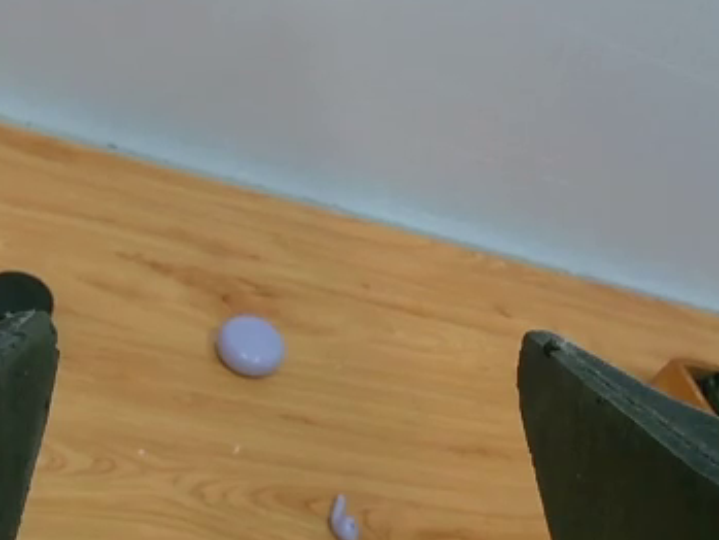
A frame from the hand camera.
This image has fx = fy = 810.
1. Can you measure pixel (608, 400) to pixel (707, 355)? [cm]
86
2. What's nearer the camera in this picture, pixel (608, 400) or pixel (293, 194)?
pixel (608, 400)
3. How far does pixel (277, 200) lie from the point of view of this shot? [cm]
75
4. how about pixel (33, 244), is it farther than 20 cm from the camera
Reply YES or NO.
YES.
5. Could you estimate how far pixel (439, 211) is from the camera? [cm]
85
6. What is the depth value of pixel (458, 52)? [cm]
73
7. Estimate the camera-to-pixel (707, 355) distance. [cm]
90
